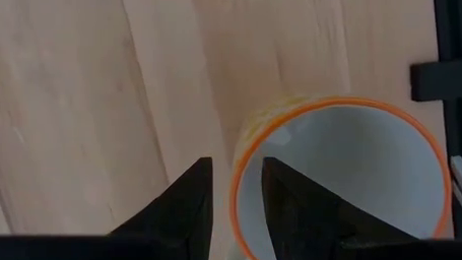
[request] sideways and vertical correction to aim the gripper at the black frame rail at <453, 23>?
1) 149 millimetres left and 40 millimetres down
2) 149 millimetres right and 40 millimetres down
3) 149 millimetres left and 40 millimetres up
4) 149 millimetres right and 40 millimetres up
[reply] 4
[request] tcp to the black frame rail at <453, 23> along the approach axis, how far
1) 279 millimetres
2) 127 millimetres
[reply] 2
